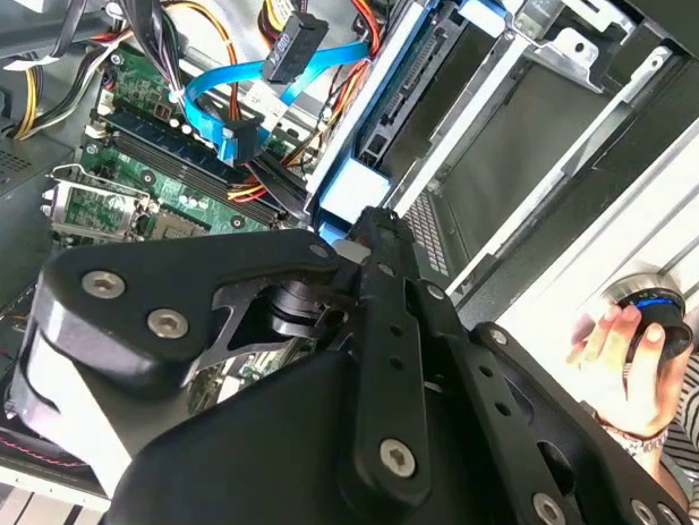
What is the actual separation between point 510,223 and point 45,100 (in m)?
0.331

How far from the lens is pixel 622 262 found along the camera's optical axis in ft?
1.299

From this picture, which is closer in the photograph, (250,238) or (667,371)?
(250,238)

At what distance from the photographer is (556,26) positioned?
0.531ft

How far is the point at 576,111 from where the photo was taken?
21.4 centimetres

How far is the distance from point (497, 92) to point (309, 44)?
21.1 cm

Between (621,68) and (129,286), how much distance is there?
0.170 metres

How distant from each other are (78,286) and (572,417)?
9.8 cm

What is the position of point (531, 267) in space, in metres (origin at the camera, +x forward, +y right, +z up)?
(0.193, 0.079, -0.002)

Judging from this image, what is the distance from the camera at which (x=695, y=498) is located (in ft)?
2.005

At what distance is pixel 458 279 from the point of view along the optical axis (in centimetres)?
20.5

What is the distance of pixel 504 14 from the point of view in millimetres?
156

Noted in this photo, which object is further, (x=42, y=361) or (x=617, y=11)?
(x=617, y=11)

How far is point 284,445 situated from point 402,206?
0.150 m

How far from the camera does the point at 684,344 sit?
1.240 feet

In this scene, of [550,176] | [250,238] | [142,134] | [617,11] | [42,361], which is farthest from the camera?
[142,134]

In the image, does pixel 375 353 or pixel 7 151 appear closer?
pixel 375 353

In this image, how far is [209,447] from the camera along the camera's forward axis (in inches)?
2.31

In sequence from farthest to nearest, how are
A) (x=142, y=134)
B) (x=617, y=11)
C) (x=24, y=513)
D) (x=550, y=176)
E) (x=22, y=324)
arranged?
1. (x=24, y=513)
2. (x=22, y=324)
3. (x=142, y=134)
4. (x=550, y=176)
5. (x=617, y=11)

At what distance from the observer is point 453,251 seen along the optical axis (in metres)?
0.275

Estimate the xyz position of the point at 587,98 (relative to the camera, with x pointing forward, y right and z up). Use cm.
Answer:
(20.8, 11.1, 7.7)

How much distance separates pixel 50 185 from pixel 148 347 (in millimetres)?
329

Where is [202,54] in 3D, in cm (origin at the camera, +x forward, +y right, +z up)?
(30.9, -10.2, 14.3)
